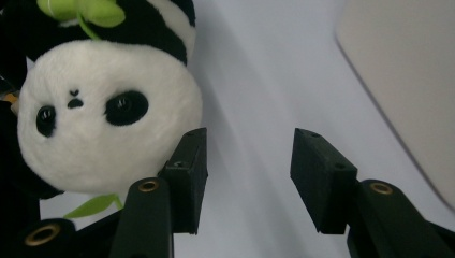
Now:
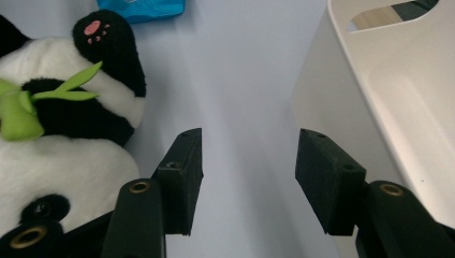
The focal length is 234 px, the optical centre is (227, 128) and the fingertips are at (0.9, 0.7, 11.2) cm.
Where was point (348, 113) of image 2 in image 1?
out of view
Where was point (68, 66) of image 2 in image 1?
out of view
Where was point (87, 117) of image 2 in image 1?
[152, 28]
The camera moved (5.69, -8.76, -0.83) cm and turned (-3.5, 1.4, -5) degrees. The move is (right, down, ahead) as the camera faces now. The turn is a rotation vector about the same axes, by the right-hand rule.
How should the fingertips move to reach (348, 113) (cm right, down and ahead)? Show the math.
In image 1: out of view, so can't triangulate
Depth by eye ≈ 15.8 cm
Right of the camera = (x - centre x) * depth / focal length = (348 - 227) * 15.8 / 234 = 8.2 cm
Down from the camera = (y - centre y) * depth / focal length = (113 - 128) * 15.8 / 234 = -1.0 cm
From the fingertips = (right, down, depth) - fingertips = (8.2, -1.0, 15.8) - (0.9, 0.7, 11.2) = (7.3, -1.7, 4.6) cm
Between the fingers? no
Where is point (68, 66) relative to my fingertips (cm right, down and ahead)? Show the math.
In image 1: out of view, so can't triangulate
Depth by eye ≈ 19.1 cm
Right of the camera ≈ -13.1 cm
Down from the camera ≈ -5.2 cm
From the fingertips = (right, down, depth) - fingertips = (-13.1, -5.2, 19.1) - (0.9, 0.7, 11.2) = (-14.0, -5.9, 7.9) cm
Between the fingers? no
